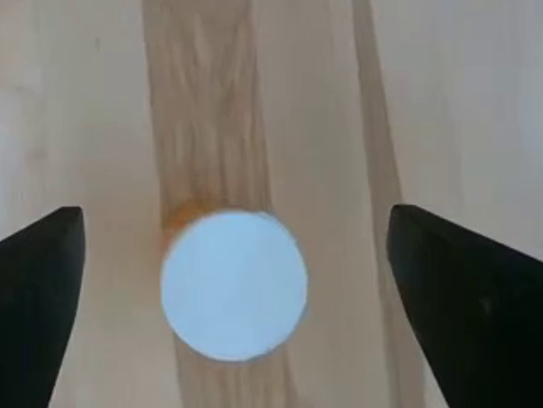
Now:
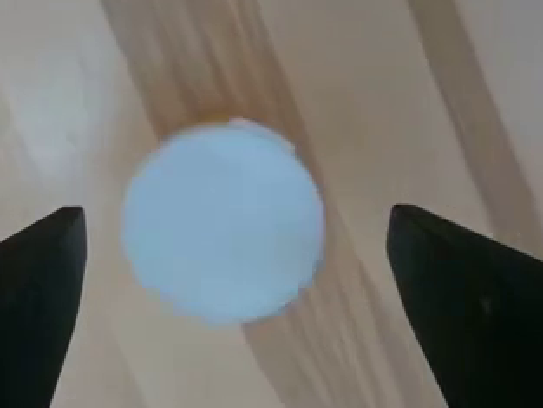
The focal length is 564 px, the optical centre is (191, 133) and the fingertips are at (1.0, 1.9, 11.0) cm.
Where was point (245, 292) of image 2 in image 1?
[242, 338]
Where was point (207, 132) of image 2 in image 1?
[234, 214]
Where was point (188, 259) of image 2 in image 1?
[204, 303]
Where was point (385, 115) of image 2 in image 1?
[333, 238]
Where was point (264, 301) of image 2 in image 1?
[251, 347]
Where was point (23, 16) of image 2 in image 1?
[85, 83]
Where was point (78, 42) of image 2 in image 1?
[122, 117]
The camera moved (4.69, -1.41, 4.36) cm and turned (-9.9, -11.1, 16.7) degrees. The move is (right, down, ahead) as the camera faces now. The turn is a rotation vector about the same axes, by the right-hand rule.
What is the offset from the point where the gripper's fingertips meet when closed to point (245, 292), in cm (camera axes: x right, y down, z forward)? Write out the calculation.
In image 1: (242, 338)
Lens distortion: small
With the camera's turn undone = (242, 338) rotated by (9.9, 11.1, -16.7) degrees = (393, 202)
Parallax in x = 393 - 245 = 148 px
Pixels from centre = 393 - 191 = 202 px
Depth = (focal length · move right - pixels from centre · move ahead) / parallax = (564 · 4.69 - 202 · 4.36) / 148 = (2645.16 - 880.72) / 148 = 1764.44 / 148 = 11.9 cm
Right of the camera = (x - centre x) · depth / focal length = (245 - 191) · 11.9 / 564 = 1.1 cm
Down from the camera = (y - centre y) · depth / focal length = (292 - 133) · 11.9 / 564 = 3.4 cm
Offset = (right, down, depth) - fingertips = (1.1, 3.4, 11.9) - (1.0, 1.9, 11.0) = (0.1, 1.5, 0.9) cm
Between the fingers? maybe
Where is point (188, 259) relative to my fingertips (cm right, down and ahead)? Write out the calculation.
In image 1: (204, 303)
Lens distortion: small
With the camera's turn undone = (204, 303) rotated by (9.9, 11.1, -16.7) degrees = (346, 179)
Parallax in x = 346 - 188 = 158 px
Pixels from centre = 346 - 191 = 155 px
Depth = (focal length · move right - pixels from centre · move ahead) / parallax = (564 · 4.69 - 155 · 4.36) / 158 = (2645.16 - 675.8) / 158 = 1969.36 / 158 = 12.5 cm
Right of the camera = (x - centre x) · depth / focal length = (188 - 191) · 12.5 / 564 = -0.1 cm
Down from the camera = (y - centre y) · depth / focal length = (259 - 133) · 12.5 / 564 = 2.8 cm
Offset = (right, down, depth) - fingertips = (-0.1, 2.8, 12.5) - (1.0, 1.9, 11.0) = (-1.1, 0.9, 1.5) cm
Between the fingers? maybe
